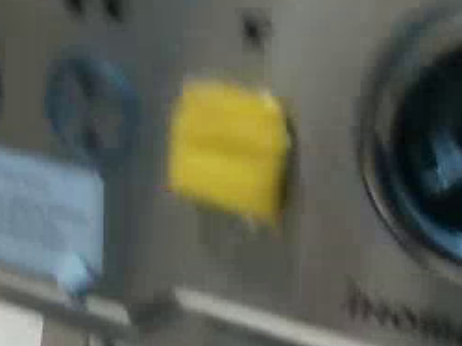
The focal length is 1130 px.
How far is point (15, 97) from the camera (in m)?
0.218
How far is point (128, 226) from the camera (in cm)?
21.7
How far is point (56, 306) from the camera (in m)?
0.235
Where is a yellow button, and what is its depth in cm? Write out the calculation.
Location: (231, 135)
Edges: (219, 208), (239, 86)
Size in the image = √((239 - 219)² + (208 - 86)²) = 124 px
True size ≈ 2.1 cm
Depth = focal length × true size / size in the image = 1130 × 2.1 / 124 = 19.1 cm
